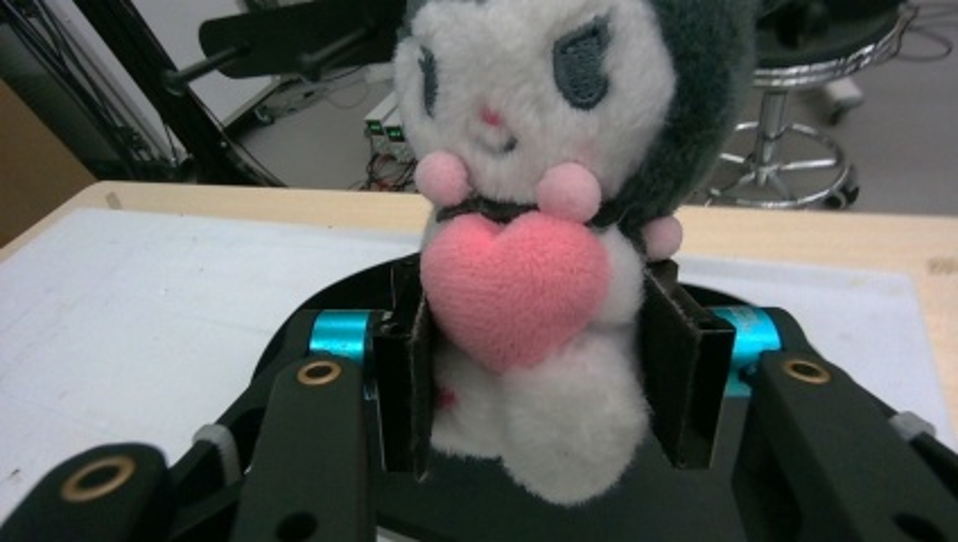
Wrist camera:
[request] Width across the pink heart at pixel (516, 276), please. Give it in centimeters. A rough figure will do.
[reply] Roughly 3 centimeters
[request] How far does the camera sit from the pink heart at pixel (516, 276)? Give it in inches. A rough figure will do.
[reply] Roughly 3 inches
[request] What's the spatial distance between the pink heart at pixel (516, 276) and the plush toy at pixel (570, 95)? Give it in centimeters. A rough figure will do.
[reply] Roughly 3 centimeters
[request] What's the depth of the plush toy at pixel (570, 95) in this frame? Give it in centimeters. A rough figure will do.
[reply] Roughly 7 centimeters
